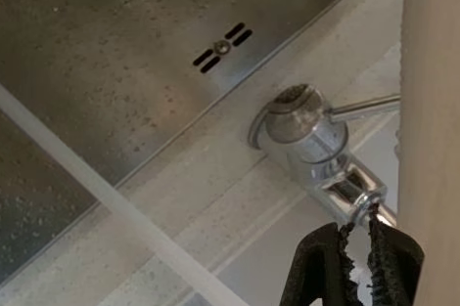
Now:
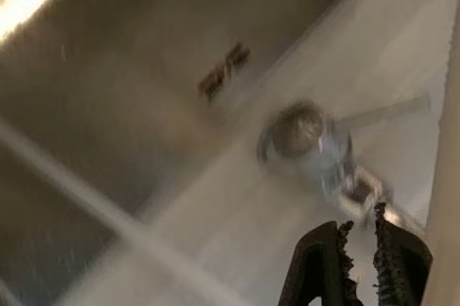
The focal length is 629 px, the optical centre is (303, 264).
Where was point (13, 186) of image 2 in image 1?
out of view
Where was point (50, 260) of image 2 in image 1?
[16, 224]
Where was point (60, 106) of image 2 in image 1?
[45, 64]
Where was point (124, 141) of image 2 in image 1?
[110, 107]
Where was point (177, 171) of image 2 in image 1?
[162, 145]
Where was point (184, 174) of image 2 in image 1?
[169, 148]
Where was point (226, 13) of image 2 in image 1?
out of view
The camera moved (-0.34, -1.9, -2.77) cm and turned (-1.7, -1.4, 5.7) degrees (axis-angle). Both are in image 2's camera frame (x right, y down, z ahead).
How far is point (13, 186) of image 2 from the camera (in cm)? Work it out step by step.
Same point in image 1: out of view, so can't triangulate
Estimated depth ≈ 49.6 cm
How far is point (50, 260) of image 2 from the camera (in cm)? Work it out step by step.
Same point in image 1: (16, 224)
Lens distortion: small
With the camera's turn undone = (16, 224) rotated by (1.7, 1.4, -5.7) degrees = (30, 234)
Parallax in y = 234 - 260 = -26 px
Pixels from centre = 234 - 264 = -30 px
Depth = (focal length * move down - pixels from centre * move ahead) / parallax = (629 * (-1.9) - (-30) * (-2.77)) / (-26) = (-1195.1 - 83.1) / (-26) = -1278.2 / (-26) = 49.2 cm
